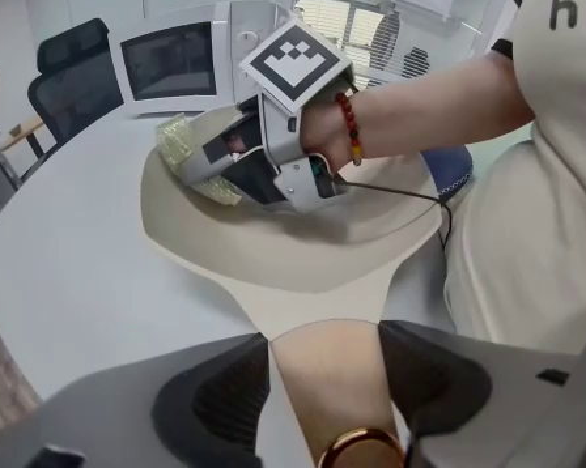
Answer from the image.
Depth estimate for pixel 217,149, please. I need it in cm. 16.3 cm
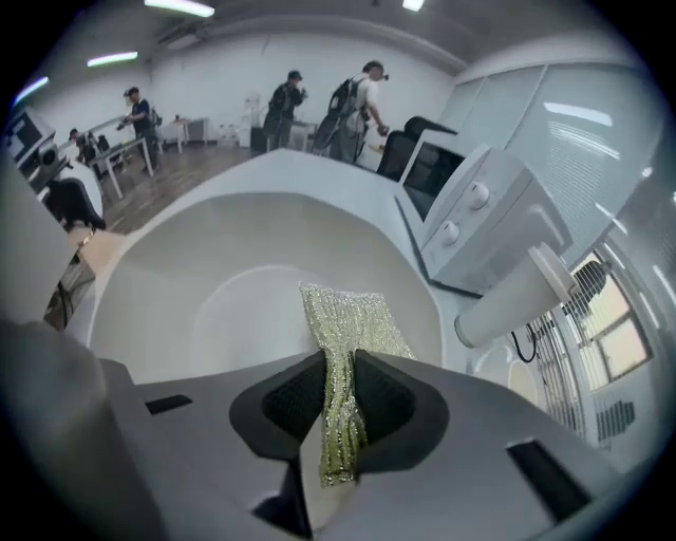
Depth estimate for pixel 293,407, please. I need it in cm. 6.4 cm
